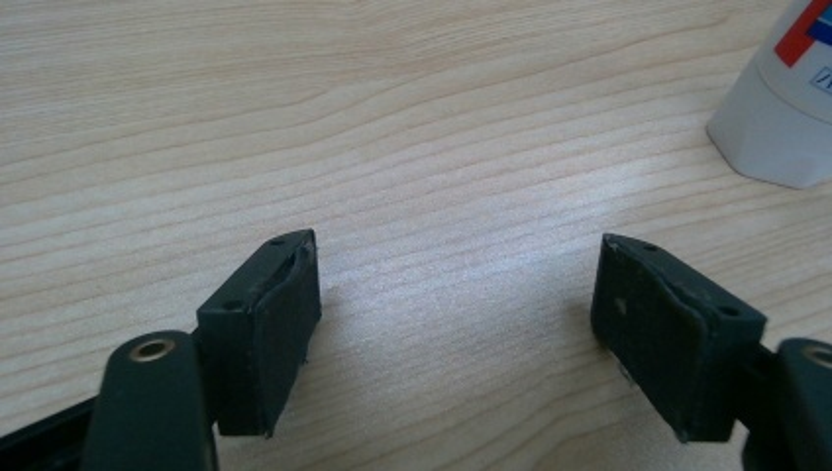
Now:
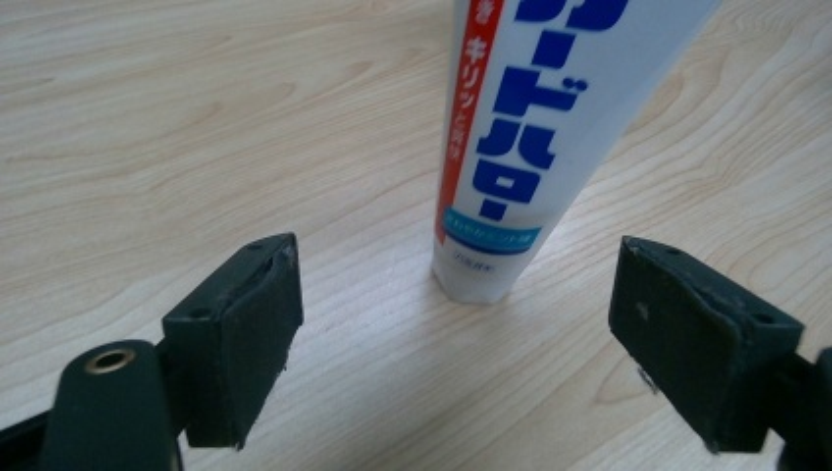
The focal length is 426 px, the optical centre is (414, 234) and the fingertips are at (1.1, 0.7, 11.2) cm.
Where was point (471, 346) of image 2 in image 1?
[772, 233]
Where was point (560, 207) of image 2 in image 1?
out of view
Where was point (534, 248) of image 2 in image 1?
out of view
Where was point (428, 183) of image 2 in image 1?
[696, 39]
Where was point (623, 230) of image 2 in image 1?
out of view
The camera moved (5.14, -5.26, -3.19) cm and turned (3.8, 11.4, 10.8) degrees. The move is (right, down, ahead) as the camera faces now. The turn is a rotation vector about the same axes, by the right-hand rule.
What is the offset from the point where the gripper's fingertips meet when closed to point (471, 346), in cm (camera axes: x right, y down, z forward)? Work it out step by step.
Match in image 1: (772, 233)
Lens distortion: small
With the camera's turn undone = (772, 233) rotated by (-3.8, -11.4, -10.8) degrees = (643, 208)
Shift in x = 643 - 471 = 172 px
Pixels from centre = 643 - 414 = 229 px
Depth = (focal length × move right - pixels from centre × move ahead) / shift = (426 × 5.14 - 229 × (-3.19)) / 172 = (2189.64 - (-730.51)) / 172 = 2920.15 / 172 = 17.0 cm
Right of the camera = (x - centre x) × depth / focal length = (471 - 414) × 17.0 / 426 = 2.3 cm
Down from the camera = (y - centre y) × depth / focal length = (346 - 234) × 17.0 / 426 = 4.5 cm
From the fingertips = (right, down, depth) - fingertips = (2.3, 4.5, 17.0) - (1.1, 0.7, 11.2) = (1.2, 3.8, 5.8) cm
Would closing now pinch that exact spot? no
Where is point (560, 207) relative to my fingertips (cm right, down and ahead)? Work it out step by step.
Match in image 1: out of view, so can't triangulate
Estimated depth ≈ 12.3 cm
Right of the camera = (x - centre x) × depth / focal length = (560 - 414) × 12.3 / 426 = 4.2 cm
Down from the camera = (y - centre y) × depth / focal length = (207 - 234) × 12.3 / 426 = -0.8 cm
From the fingertips = (right, down, depth) - fingertips = (4.2, -0.8, 12.3) - (1.1, 0.7, 11.2) = (3.1, -1.5, 1.1) cm
Would closing now pinch that exact spot? maybe
